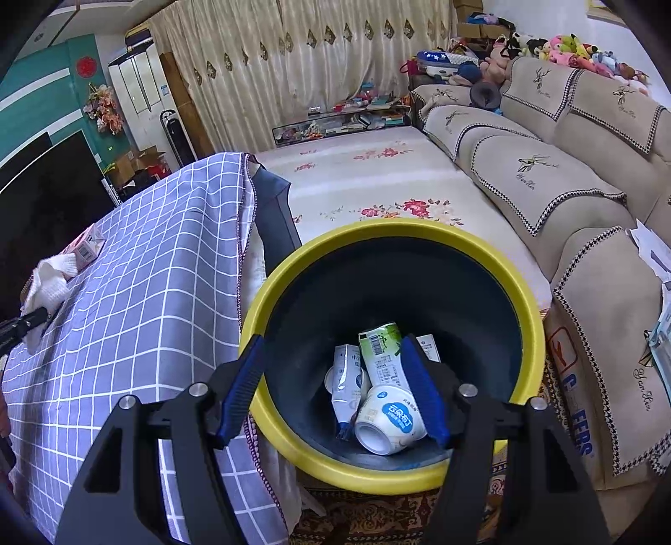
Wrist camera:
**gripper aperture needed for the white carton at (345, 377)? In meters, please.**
Approx. 0.040 m

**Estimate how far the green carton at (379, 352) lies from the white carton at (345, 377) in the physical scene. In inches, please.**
Approx. 2.0 in

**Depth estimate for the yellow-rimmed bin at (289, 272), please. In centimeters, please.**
Approx. 23.2 cm

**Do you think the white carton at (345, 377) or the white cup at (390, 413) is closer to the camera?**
The white cup

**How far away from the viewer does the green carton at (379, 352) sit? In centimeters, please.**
Approx. 29.8 cm

